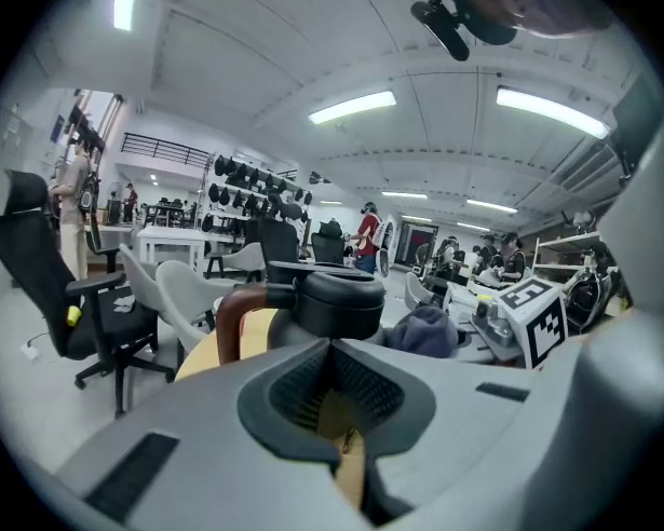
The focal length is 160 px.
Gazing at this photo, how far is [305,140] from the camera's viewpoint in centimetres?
305.3

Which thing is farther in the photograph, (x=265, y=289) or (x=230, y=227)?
(x=230, y=227)

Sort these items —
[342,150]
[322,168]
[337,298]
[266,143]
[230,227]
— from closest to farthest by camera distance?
1. [337,298]
2. [230,227]
3. [266,143]
4. [342,150]
5. [322,168]

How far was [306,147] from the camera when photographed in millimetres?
3334

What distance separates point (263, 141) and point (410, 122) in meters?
2.839

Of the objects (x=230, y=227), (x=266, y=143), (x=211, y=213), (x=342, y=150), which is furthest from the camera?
(x=342, y=150)

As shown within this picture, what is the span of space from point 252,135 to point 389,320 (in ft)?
13.828

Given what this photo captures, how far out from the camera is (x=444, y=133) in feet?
5.865

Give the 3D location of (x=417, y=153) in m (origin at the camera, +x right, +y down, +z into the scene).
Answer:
(1.656, -2.142, 2.552)

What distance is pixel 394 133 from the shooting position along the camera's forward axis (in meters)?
2.211

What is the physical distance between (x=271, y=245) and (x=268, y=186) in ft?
7.192

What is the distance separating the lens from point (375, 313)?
0.141 m

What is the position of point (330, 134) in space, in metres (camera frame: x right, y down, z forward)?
(-0.014, -2.581, 2.669)

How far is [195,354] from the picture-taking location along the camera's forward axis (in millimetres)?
237

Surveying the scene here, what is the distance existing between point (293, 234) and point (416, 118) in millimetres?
2452

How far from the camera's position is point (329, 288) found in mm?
130

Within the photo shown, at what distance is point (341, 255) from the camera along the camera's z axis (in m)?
2.026

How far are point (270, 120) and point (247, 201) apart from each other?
1.474 metres

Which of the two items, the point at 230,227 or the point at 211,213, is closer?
the point at 211,213

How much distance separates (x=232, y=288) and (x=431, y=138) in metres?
3.369

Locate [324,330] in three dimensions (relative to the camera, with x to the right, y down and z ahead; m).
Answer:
(-0.006, 0.055, 0.133)

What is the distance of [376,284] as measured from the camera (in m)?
0.146
